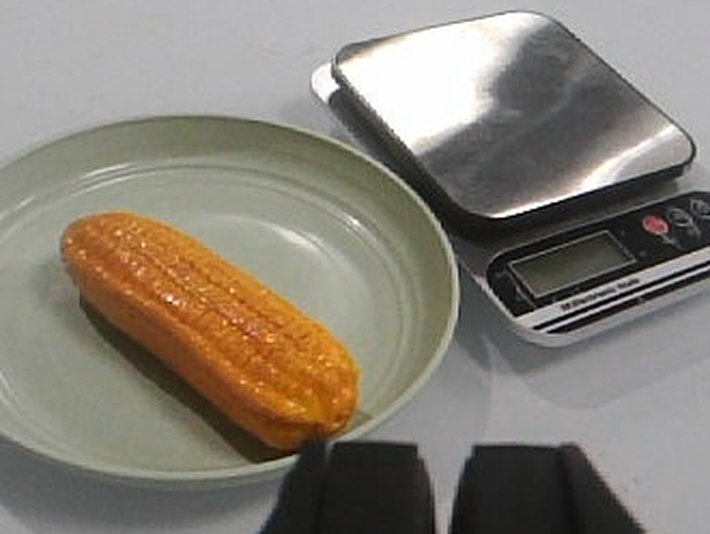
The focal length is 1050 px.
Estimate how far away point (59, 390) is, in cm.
37.7
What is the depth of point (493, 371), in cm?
42.6
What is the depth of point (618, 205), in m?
0.476
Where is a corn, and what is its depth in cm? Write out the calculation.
Position in the image: (248, 349)
Edge pixels: (174, 370), (247, 271)
Apparent span = √((247 − 174)² + (370 − 271)²) = 123 px
Real span ≈ 4.3 cm
Distance = focal length × real span ÷ apparent span = 1050 × 4.3 ÷ 123 = 36.7 cm
